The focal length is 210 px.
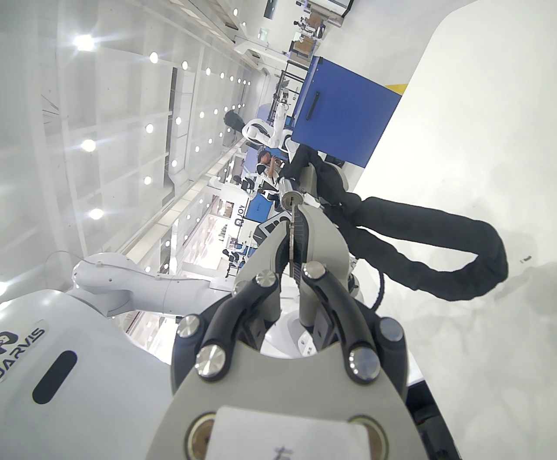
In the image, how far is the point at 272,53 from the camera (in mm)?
5441

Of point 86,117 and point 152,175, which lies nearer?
point 86,117

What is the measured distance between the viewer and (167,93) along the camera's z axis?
4.30 metres

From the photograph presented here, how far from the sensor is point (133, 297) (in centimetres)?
43.9

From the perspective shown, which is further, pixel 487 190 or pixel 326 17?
pixel 326 17

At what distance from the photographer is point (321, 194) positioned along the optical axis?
200 mm

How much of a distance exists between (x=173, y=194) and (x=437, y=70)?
19.490 feet

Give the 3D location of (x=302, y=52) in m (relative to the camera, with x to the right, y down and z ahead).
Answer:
(0.497, -3.878, 4.749)

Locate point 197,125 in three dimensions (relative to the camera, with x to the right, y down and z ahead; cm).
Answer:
(-222.9, -251.5, 553.3)

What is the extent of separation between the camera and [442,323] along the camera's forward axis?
0.28 metres

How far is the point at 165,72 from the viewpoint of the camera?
4.04 meters

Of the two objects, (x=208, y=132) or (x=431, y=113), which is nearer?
(x=431, y=113)

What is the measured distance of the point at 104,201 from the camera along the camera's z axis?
11.868ft

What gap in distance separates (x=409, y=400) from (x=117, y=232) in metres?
5.10

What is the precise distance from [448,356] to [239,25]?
7332mm

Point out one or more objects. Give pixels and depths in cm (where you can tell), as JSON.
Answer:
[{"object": "looped black cable sleeve", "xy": [434, 261]}, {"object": "key", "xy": [292, 239], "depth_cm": 11.4}, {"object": "keyhole", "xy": [291, 201]}]

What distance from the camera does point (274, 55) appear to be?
5402 mm

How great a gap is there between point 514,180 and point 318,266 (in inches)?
12.93
